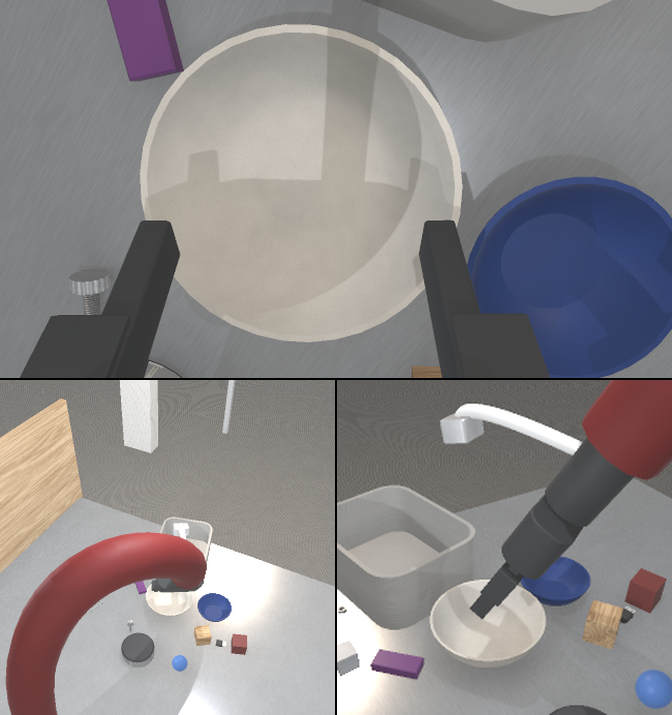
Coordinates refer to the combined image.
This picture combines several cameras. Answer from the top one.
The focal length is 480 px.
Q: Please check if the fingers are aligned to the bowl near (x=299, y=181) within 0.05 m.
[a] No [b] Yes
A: b
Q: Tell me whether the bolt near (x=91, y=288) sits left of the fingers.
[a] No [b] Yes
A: b
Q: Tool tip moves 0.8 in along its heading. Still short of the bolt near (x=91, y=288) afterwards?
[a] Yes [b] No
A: a
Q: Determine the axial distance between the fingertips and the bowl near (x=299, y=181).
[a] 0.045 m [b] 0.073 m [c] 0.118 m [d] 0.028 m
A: b
